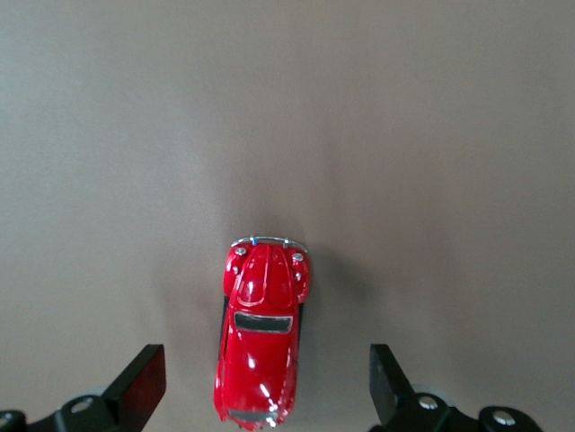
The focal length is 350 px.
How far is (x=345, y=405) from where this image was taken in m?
0.218

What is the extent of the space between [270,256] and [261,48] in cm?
12.3

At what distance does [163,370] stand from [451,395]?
178 mm

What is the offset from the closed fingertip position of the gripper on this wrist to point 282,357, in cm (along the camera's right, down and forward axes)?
(0.6, 0.9, 1.6)

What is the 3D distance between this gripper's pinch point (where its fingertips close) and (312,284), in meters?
0.059

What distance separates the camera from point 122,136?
0.204 metres

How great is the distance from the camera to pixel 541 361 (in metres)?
0.222

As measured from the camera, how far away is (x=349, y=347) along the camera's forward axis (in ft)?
0.710

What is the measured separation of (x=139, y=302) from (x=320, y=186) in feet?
0.425

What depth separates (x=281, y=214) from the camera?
211 millimetres

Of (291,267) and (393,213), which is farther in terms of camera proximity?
(393,213)

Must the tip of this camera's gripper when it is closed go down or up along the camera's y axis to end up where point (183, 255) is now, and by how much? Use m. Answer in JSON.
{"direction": "up", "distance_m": 0.041}

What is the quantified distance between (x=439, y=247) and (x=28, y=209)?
24.9cm

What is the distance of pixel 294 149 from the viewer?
20.9 centimetres

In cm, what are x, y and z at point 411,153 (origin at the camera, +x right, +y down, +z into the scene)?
(7.4, -4.1, 21.3)

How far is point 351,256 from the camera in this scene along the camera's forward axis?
214 mm

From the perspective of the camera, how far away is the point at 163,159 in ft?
0.676

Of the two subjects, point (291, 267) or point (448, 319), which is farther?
point (448, 319)

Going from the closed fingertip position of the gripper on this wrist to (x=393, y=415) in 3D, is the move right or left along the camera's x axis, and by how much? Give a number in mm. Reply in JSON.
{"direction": "right", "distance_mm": 41}

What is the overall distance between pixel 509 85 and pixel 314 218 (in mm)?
146

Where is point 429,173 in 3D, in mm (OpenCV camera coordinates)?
(85, -29, 214)

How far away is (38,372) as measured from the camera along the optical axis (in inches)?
8.18

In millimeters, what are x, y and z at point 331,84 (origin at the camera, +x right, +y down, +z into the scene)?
(25, -81, 209)

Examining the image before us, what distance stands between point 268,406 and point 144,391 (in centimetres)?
7.3
